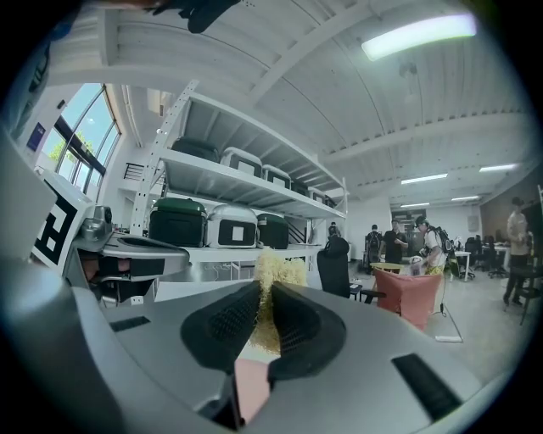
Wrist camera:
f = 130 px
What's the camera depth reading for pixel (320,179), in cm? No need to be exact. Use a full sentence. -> Pixel (320,179) appears at a camera distance of 149 centimetres.
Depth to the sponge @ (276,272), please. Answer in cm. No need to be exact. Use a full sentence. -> Seen from the camera, the sponge @ (276,272) lies at a depth of 12 centimetres.
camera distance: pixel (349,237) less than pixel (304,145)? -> No
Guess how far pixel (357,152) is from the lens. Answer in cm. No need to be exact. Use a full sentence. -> From the lens, pixel (357,152) is about 194 centimetres away.
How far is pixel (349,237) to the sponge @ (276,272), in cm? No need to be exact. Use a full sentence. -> In the real scene, pixel (349,237) and the sponge @ (276,272) are separated by 549 centimetres, point to point.
